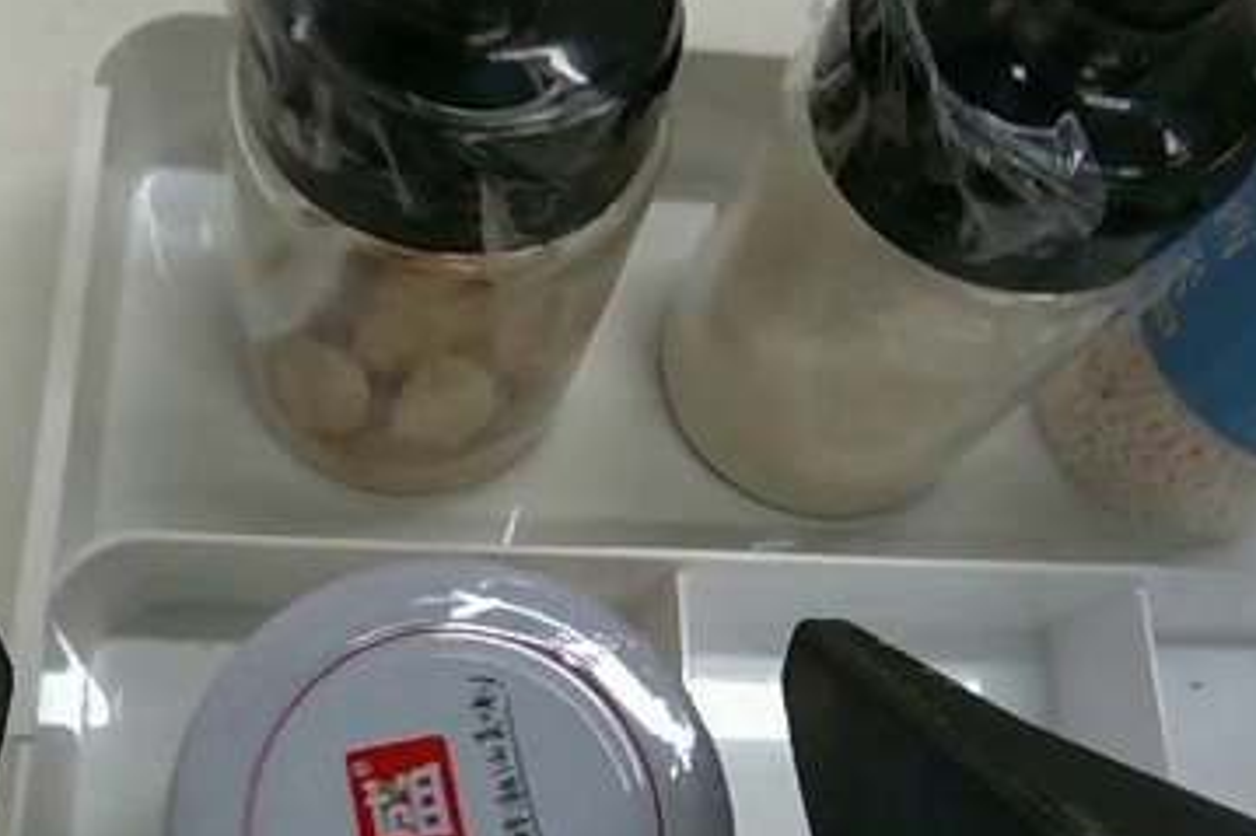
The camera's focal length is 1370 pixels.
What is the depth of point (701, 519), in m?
0.27
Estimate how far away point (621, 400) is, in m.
0.27
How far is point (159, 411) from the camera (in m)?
0.26
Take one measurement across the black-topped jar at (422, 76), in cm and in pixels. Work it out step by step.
True span ≈ 5.8 cm
Opposite edges: (232, 76), (669, 76)
Apparent span = 669 - 232 = 437 px
